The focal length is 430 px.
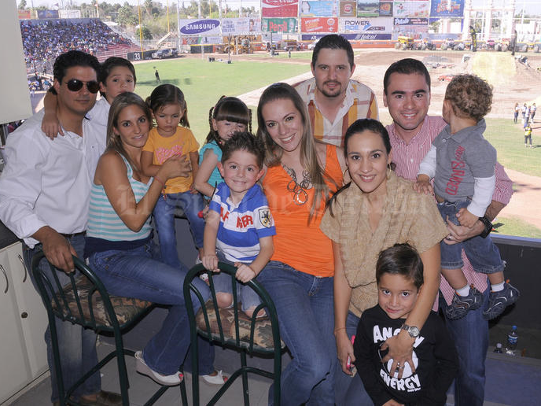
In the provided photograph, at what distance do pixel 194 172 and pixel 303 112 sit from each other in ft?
2.79

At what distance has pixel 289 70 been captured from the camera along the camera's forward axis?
19716 mm

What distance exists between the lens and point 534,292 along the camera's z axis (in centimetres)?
267

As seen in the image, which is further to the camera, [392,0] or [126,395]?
[392,0]

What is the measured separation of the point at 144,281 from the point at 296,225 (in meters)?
0.69

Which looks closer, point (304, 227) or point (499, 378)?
point (304, 227)

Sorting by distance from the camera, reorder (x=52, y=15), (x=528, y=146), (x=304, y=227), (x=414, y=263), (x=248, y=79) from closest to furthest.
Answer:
(x=414, y=263), (x=304, y=227), (x=52, y=15), (x=528, y=146), (x=248, y=79)

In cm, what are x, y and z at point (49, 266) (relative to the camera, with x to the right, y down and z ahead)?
(-95, 27, 185)

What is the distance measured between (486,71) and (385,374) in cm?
468

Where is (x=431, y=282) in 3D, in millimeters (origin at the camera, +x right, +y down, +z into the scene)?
(588, 292, 1559)

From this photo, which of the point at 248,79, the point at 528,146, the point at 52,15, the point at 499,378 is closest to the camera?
the point at 499,378

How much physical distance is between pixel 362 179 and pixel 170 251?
1.29 metres

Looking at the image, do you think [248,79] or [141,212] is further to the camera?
[248,79]

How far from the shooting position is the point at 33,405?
7.77 feet

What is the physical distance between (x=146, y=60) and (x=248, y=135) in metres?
9.28

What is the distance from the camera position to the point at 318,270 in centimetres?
179

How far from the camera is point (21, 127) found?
2016 mm

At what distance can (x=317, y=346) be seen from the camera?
1.55m

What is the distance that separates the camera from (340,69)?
7.73ft

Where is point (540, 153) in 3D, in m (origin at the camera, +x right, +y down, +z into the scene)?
(9.97, -1.81, 15.74)

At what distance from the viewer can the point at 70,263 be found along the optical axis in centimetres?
172

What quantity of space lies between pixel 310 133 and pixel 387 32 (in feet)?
11.8

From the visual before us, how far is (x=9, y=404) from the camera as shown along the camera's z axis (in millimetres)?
2372
